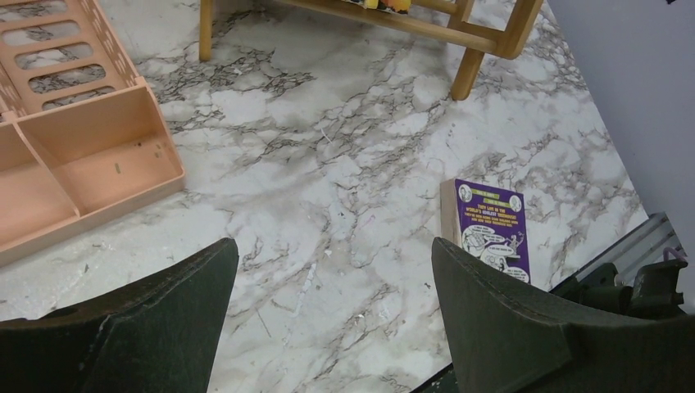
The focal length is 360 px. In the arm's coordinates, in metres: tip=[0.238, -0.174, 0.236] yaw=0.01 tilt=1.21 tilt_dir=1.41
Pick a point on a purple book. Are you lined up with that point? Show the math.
Purple book: pixel (483, 219)
Going straight down, the gripper lands at: (250, 282)
Gap right in the picture ≈ 0.284 m
Gap up in the picture ≈ 0.085 m
Picture right, in the arm's axes = (cos(yaw), sin(yaw)) = (cos(0.01), sin(0.01)) = (1.000, 0.010)
Picture up, in the arm's axes = (-sin(yaw), cos(yaw)) = (-0.010, 1.000)
Move = gap right × picture right + gap up × picture up = 0.284 × (1.000, 0.010) + 0.085 × (-0.010, 1.000) = (0.283, 0.088) m
Target = tip + move = (0.238, -0.174) + (0.283, 0.088) = (0.521, -0.086) m
Distance to move = √(0.283² + 0.088²) = 0.296 m
Lined up (within 0.02 m)? 0.296 ≥ 0.02, so no
